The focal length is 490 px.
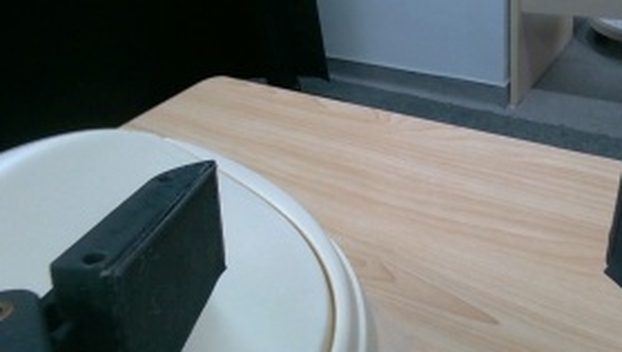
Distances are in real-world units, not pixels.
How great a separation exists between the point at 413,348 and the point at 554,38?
5.626 feet

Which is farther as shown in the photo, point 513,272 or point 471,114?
point 471,114

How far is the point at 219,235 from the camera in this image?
99 millimetres

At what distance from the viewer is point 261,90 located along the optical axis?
0.610 metres

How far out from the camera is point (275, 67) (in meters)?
1.782

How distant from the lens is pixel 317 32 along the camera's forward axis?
170.1 cm

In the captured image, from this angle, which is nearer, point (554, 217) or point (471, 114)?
point (554, 217)

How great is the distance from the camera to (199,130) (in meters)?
0.555

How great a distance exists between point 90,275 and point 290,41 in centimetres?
177.7

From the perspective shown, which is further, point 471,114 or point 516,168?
point 471,114

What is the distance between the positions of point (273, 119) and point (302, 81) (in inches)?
54.02

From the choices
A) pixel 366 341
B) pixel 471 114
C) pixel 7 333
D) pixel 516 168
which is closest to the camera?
pixel 7 333

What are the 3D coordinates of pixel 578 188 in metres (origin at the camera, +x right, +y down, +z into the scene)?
(0.202, 0.010, 0.344)

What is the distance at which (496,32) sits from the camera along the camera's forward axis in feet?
4.721

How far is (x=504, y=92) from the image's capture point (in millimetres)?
1533

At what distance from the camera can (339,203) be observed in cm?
39.6

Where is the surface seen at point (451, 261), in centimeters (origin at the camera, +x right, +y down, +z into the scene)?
(9.5, 5.8, 31.9)

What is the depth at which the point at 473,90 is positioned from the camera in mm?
1605

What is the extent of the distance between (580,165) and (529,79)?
53.47 inches

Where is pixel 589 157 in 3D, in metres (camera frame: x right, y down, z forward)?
(0.226, -0.015, 0.367)

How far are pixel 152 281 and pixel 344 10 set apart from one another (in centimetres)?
185.3

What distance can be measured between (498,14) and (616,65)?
0.556 metres

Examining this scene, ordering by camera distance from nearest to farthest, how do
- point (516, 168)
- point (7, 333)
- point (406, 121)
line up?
1. point (7, 333)
2. point (516, 168)
3. point (406, 121)
